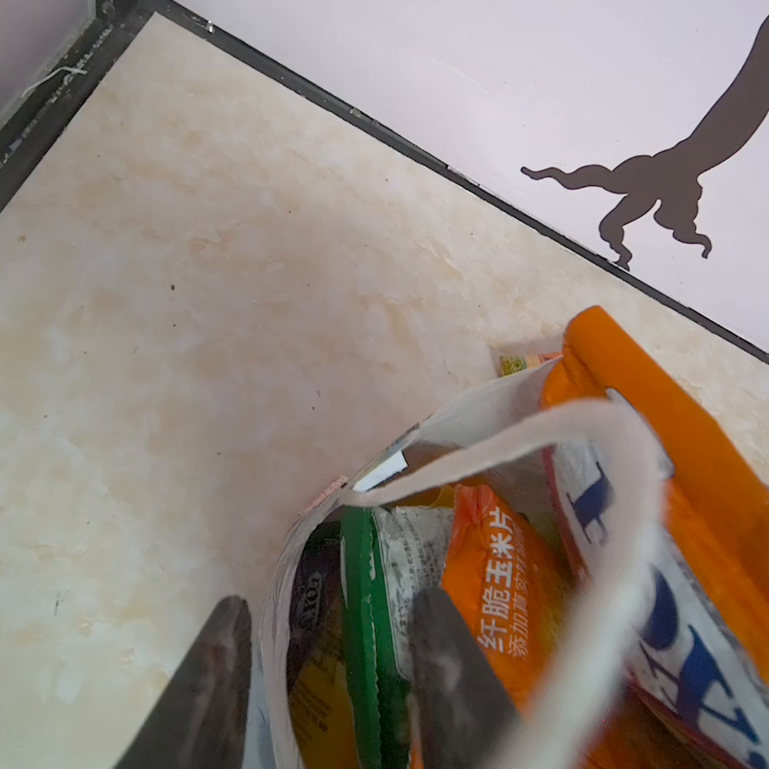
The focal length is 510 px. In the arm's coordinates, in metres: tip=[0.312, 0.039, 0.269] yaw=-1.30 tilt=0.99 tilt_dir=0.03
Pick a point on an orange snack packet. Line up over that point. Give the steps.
Orange snack packet: pixel (506, 586)
Going straight down, the gripper lands at: (177, 627)
Gap right in the image ~ 0.087 m
Gap up in the image ~ 0.010 m
Image right, in the arm's axes = (cos(yaw), sin(yaw)) = (cos(-1.30), sin(-1.30)) = (0.267, -0.964)
Image up, in the arm's axes = (-sin(yaw), cos(yaw)) = (0.964, 0.267)
Move = gap right * image right + gap up * image up = 0.087 * (0.267, -0.964) + 0.010 * (0.964, 0.267) = (0.033, -0.081) m
Goal = tip + move = (0.312, 0.039) + (0.033, -0.081) = (0.345, -0.042) m
Length of the move = sqrt(0.033**2 + (-0.081)**2) = 0.087 m
Lined up before moving (within 0.02 m)? 0.087 >= 0.02, so no
